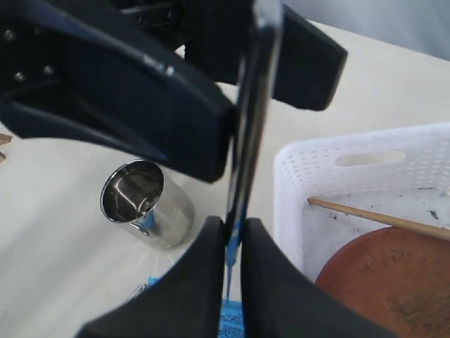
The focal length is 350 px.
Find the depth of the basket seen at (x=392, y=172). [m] Around 0.30 metres.
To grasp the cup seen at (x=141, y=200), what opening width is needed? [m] Around 0.06 metres.
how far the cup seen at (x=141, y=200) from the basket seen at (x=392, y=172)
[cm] Around 24 centimetres.
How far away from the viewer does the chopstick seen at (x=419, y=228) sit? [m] Around 0.24 metres.
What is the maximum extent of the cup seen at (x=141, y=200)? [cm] Around 10 centimetres.
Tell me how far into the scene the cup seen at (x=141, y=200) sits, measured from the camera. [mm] Around 355 millimetres.
